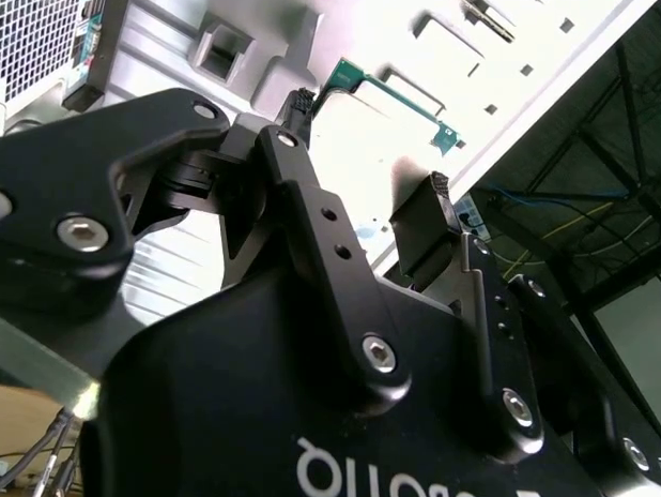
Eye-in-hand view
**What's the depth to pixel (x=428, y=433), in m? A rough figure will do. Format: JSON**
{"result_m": 0.07}

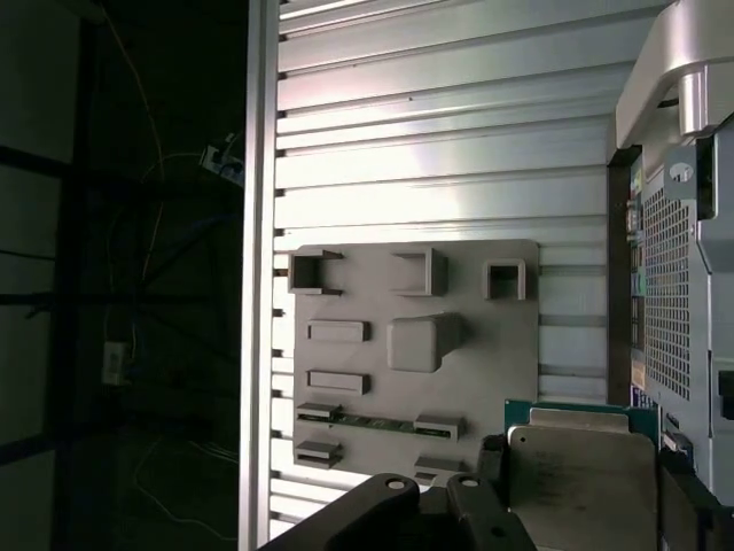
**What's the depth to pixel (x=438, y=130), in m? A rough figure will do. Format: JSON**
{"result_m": 0.38}

